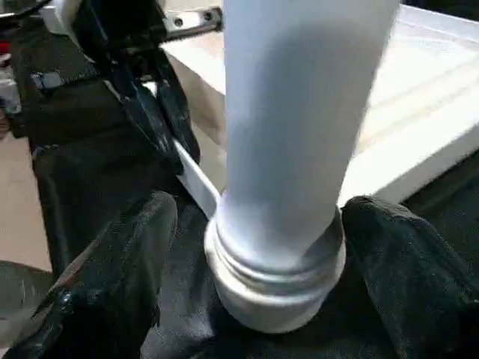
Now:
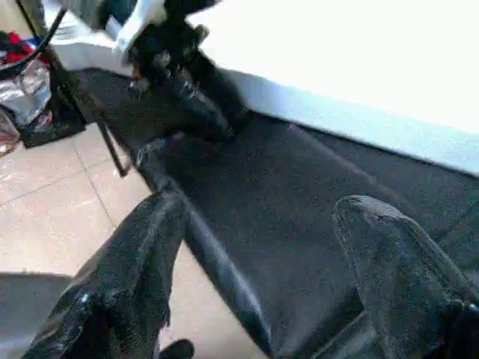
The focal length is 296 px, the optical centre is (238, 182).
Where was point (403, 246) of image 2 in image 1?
on the gripper
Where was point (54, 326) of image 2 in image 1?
on the gripper
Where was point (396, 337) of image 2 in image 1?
on the gripper
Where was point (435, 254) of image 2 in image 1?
on the gripper
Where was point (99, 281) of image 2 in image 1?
on the gripper
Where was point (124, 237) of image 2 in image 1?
on the gripper
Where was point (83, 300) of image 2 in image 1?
on the gripper
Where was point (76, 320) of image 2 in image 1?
on the gripper
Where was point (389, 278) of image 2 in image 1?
on the gripper
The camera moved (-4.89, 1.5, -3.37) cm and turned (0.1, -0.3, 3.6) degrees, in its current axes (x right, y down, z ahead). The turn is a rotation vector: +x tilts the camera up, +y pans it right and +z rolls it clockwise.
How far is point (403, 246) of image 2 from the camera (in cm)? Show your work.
Same point in image 1: it moves with the camera, so can't triangulate
Depth ≈ 6.9 cm
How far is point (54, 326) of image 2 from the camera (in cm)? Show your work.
Same point in image 1: it moves with the camera, so can't triangulate
Depth ≈ 5.4 cm
